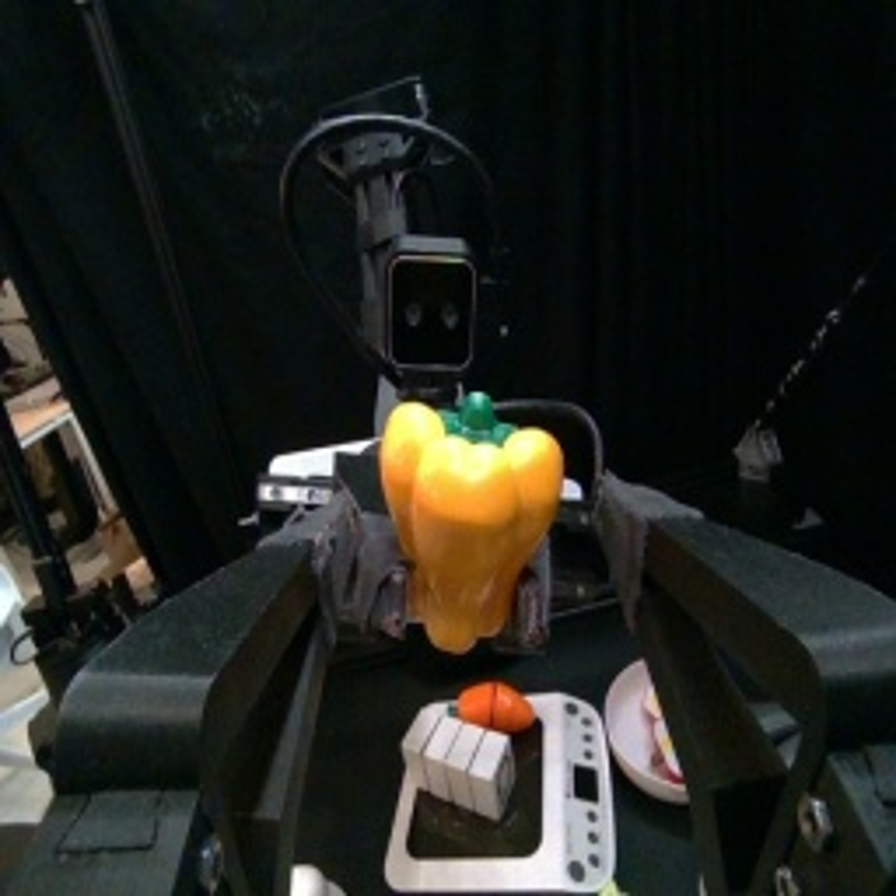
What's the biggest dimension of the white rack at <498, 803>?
0.100 meters
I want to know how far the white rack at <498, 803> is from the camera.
0.454 meters
